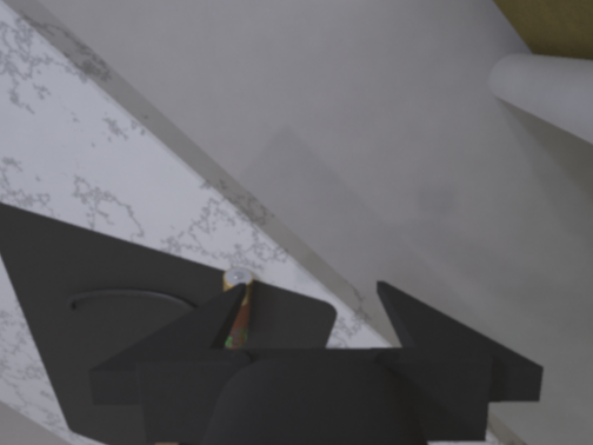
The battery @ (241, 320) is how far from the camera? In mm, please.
244mm
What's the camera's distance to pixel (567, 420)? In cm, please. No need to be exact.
113cm
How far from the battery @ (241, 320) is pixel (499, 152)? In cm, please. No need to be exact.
76cm
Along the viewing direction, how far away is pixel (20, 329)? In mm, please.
367mm
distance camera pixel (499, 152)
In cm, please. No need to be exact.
73cm
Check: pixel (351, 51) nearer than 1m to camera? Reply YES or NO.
YES
